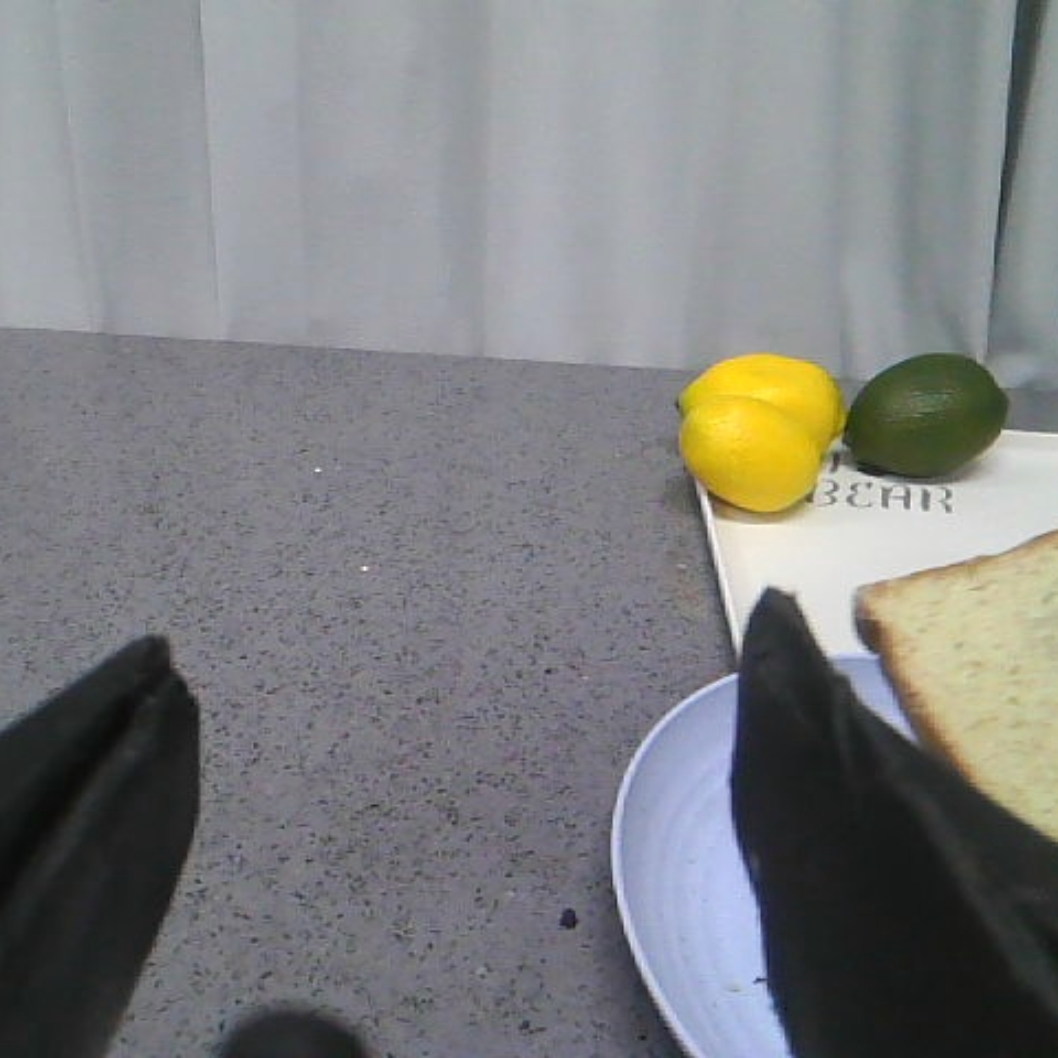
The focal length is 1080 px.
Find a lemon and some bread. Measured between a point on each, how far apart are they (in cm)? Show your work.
Lemon: at (754, 457), depth ~ 54.5 cm
Bread: at (1039, 660), depth ~ 22.7 cm
Offset across the image ~ 5.3 cm
Depth offset = 54.5 - 22.7 = 31.8 cm
Straight-line distance = sqrt(offset across the image**2 + depth offset**2) = sqrt(5.3**2 + 31.8**2) = 32.2 cm
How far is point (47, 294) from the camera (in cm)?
75.6
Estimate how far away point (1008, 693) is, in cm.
22.4
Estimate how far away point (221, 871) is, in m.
0.357
